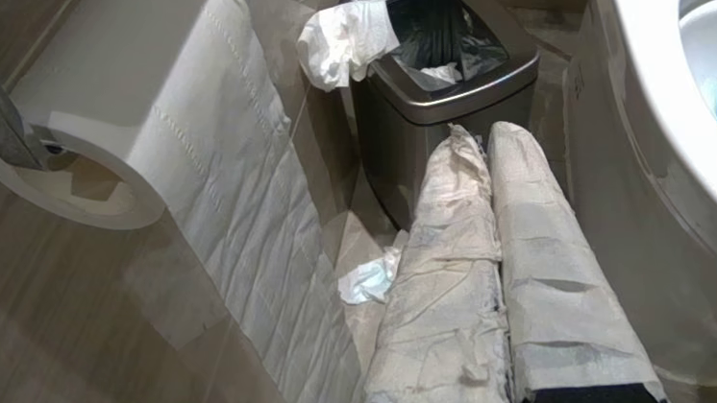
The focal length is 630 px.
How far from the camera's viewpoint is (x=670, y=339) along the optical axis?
72.4 cm

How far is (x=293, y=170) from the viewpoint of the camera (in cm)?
36.1

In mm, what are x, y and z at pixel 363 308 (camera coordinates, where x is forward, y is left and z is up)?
(853, -7, -143)

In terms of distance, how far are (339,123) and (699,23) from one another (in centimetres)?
46.0

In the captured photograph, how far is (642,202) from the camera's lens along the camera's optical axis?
0.505 m

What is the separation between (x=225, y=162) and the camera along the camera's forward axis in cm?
27.8

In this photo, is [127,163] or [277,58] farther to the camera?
[277,58]

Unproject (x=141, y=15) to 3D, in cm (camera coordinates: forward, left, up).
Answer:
(24.1, 8.1, 7.0)

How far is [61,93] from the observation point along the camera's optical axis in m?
0.214

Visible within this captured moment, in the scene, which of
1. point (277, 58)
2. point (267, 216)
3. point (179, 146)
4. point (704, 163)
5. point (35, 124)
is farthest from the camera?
point (277, 58)

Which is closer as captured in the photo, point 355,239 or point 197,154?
point 197,154

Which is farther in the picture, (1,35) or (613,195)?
(613,195)

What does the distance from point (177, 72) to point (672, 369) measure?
0.731 m

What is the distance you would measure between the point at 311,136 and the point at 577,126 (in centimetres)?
43.9

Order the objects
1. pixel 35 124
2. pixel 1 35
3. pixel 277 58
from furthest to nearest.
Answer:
pixel 277 58, pixel 1 35, pixel 35 124

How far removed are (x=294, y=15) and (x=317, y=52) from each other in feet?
0.160

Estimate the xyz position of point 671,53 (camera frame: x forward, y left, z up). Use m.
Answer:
(0.479, -0.252, 0.121)

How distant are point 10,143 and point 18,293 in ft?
0.426

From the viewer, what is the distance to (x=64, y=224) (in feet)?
1.086

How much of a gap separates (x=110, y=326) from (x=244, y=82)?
0.184 m

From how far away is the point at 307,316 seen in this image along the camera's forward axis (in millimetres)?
431

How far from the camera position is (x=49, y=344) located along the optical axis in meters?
0.331

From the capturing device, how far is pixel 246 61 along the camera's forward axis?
28.4 cm
